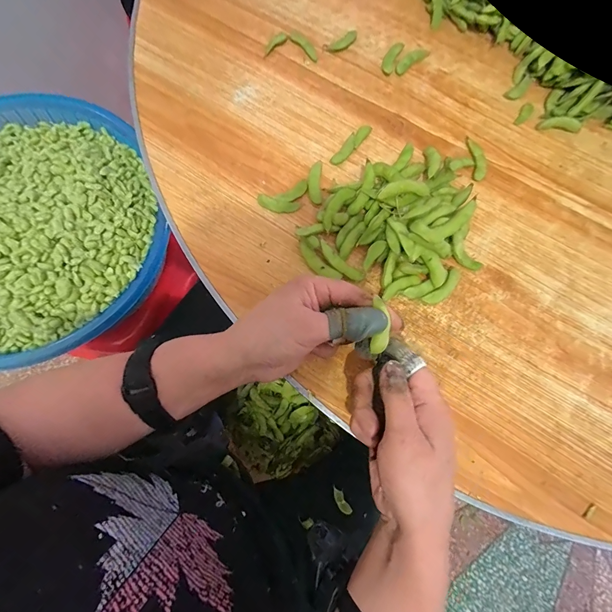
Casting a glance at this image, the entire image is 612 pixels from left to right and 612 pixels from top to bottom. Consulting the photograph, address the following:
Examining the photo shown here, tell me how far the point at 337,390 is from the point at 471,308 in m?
0.159

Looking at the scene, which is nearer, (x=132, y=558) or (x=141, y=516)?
(x=132, y=558)

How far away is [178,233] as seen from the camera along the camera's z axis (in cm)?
33.2

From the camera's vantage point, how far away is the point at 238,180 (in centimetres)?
34.6

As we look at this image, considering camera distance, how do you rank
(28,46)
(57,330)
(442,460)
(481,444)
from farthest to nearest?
1. (28,46)
2. (57,330)
3. (481,444)
4. (442,460)

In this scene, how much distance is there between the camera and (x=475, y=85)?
394 millimetres

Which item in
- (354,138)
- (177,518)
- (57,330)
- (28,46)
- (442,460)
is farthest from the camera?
(28,46)

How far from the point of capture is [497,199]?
0.356 m

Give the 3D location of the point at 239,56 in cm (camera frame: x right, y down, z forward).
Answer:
(-8.0, -29.8, 38.9)

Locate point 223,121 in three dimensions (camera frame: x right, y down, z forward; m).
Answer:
(-0.092, -0.204, 0.360)

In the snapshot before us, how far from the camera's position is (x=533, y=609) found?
857mm

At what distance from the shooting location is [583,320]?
0.326 m

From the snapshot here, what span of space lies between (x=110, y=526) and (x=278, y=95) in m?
0.430

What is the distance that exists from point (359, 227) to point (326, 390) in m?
0.163

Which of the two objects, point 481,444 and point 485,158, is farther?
point 485,158

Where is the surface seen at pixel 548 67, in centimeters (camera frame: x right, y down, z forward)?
(28.3, -27.9, 37.9)

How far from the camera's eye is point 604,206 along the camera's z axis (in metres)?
0.363

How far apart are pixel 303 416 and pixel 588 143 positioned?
1.723ft

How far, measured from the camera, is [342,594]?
0.257m

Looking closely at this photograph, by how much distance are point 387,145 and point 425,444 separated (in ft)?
1.031

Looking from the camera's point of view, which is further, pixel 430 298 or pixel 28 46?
pixel 28 46

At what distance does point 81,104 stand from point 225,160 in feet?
1.087

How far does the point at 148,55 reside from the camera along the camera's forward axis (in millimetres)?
377
